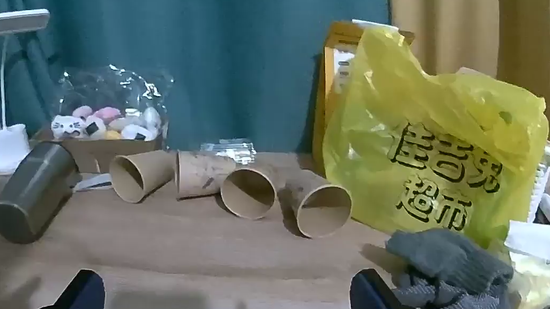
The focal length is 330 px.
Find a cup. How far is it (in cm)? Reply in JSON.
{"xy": [321, 207], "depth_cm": 41.6}
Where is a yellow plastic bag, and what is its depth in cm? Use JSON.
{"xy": [424, 152], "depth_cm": 36.6}
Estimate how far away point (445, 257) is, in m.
0.264
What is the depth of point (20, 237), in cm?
36.3
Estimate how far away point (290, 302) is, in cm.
30.0
